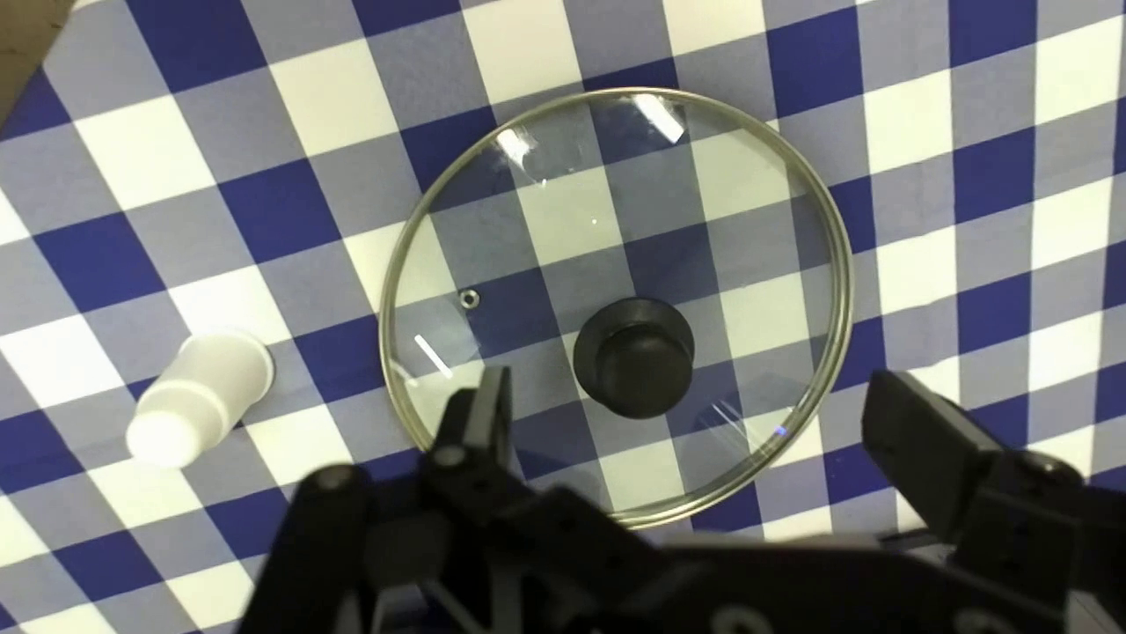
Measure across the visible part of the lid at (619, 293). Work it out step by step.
True size ≈ 24.4 cm
Opposite edges: (413, 214), (835, 376)
Size in pixels = √((835 − 413)² + (376 − 214)²) = 452 px
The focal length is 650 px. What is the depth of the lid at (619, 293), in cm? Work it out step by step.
Depth = focal length × true size / size in pixels = 650 × 24.4 / 452 = 35.1 cm
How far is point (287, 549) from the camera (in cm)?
9.2
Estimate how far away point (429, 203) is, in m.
0.310
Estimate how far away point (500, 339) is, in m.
0.341
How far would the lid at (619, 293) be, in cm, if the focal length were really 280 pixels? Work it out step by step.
Depth = focal length × true size / size in pixels = 280 × 24.4 / 452 = 15.1 cm
